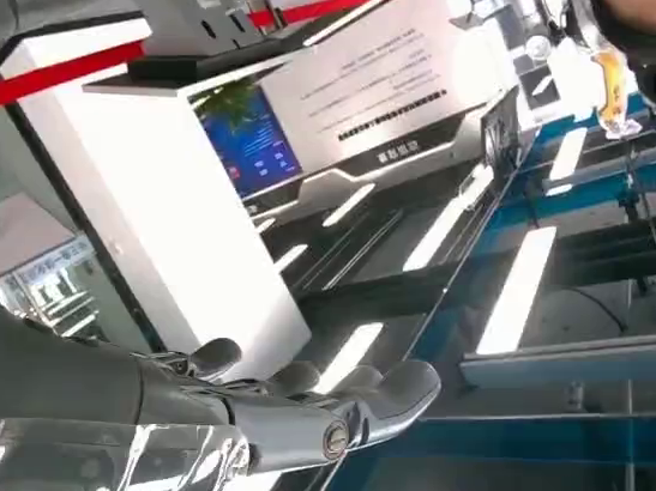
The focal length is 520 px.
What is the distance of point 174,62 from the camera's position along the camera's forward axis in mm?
1098

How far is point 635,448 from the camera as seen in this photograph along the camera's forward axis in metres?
1.699

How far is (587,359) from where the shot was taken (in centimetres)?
186.6

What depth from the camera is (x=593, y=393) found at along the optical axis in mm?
1884

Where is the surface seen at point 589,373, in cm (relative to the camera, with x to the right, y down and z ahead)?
(92.9, 45.6, 188.2)

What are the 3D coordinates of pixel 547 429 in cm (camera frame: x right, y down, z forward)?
(76.3, 64.3, 183.2)

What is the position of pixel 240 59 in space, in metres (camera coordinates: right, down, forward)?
(-0.190, -0.403, 1.114)

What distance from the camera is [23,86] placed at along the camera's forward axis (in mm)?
1085

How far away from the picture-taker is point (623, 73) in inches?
60.08

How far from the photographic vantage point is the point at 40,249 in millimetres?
1197

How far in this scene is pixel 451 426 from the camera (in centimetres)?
203.3

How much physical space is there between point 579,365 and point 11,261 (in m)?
1.827

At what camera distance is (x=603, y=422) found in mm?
1727
